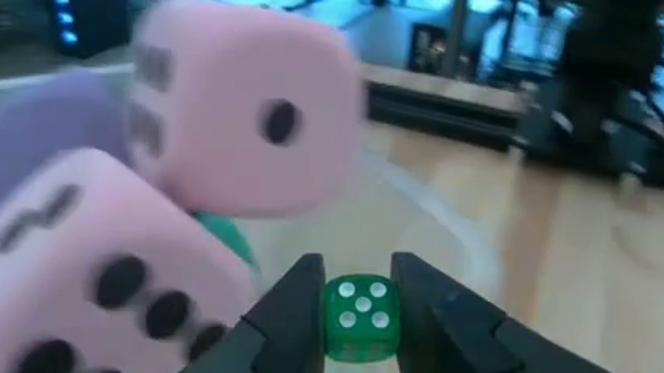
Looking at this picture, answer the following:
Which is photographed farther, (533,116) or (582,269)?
(533,116)

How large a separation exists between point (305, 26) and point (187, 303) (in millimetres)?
110

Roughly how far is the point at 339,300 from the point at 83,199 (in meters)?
0.096

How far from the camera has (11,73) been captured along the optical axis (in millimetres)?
2860

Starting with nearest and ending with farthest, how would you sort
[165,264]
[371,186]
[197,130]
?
[165,264] < [197,130] < [371,186]

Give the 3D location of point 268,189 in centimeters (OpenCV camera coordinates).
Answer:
(-2.5, 0.1, 19.9)

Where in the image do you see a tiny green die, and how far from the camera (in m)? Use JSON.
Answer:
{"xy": [360, 321], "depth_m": 0.093}

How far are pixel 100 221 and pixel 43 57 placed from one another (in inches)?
138.15

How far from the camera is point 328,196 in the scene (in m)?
0.219

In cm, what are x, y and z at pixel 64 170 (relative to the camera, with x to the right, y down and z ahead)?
(-9.1, -0.5, 16.9)

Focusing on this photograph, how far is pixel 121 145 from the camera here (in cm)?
23.8

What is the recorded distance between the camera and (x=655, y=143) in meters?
0.532

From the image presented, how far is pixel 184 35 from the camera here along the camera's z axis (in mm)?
181

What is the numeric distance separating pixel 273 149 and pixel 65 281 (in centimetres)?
8.6

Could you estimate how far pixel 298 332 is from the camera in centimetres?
7.0

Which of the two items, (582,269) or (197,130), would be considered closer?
(197,130)

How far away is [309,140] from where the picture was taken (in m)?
0.202

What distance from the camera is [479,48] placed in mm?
2472
